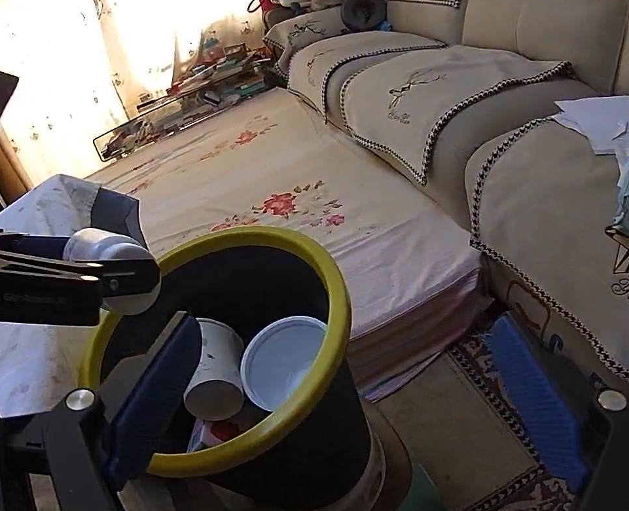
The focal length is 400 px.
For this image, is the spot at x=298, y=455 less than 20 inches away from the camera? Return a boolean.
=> True
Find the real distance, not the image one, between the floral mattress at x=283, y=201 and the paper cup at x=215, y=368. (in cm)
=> ~102.0 centimeters.
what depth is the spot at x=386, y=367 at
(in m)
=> ~0.913 meters.
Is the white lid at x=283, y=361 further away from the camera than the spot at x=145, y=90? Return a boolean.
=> False
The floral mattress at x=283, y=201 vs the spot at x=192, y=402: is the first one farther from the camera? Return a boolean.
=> True
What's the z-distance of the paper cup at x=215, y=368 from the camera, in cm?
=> ~33.9 centimeters.
